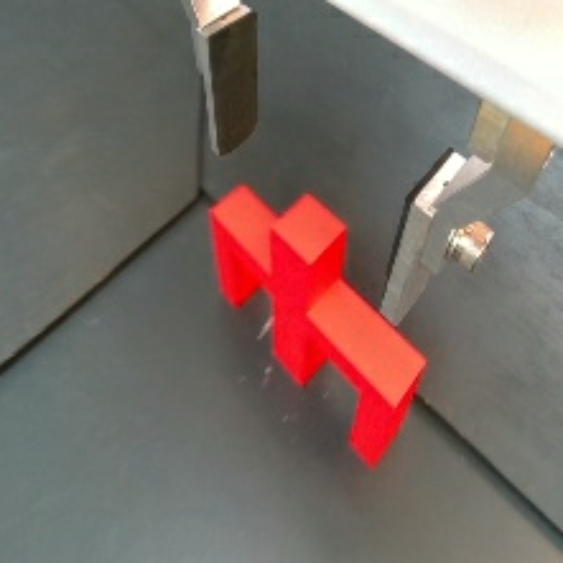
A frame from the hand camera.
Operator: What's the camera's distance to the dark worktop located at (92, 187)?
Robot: 320 mm
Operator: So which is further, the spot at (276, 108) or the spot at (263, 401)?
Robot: the spot at (276, 108)
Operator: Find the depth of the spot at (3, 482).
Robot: 252 mm
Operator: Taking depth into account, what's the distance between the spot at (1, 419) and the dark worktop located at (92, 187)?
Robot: 143 mm
